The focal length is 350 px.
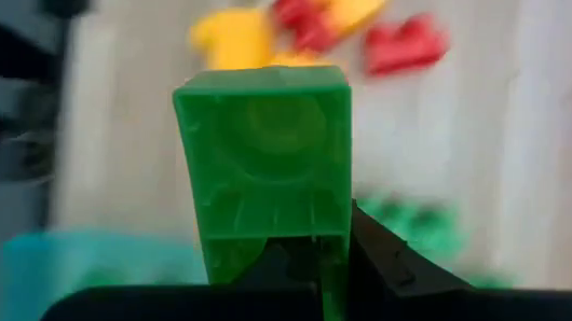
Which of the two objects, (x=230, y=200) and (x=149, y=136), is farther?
(x=149, y=136)

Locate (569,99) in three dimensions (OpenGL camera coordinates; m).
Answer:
(0.251, 0.054, -0.297)

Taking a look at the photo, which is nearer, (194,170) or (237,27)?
(194,170)

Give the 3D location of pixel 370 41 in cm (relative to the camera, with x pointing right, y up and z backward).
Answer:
(7.3, 10.2, -29.5)

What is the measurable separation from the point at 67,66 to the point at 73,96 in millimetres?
32

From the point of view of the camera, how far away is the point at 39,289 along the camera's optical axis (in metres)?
0.365

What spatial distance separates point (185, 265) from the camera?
0.344 metres

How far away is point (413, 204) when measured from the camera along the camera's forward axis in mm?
316

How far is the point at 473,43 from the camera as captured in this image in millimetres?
307

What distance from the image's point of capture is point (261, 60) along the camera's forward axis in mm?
309

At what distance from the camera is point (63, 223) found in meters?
0.361

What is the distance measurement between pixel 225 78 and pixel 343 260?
0.049 metres

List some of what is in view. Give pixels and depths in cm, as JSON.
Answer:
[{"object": "green studded plastic brick", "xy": [264, 167], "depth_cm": 7.5}]

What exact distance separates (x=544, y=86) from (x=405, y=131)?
0.422 ft

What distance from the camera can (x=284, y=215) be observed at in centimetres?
7.8

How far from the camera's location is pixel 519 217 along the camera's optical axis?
305 millimetres

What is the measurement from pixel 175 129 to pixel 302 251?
0.980 feet

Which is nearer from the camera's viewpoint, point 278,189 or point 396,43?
point 278,189
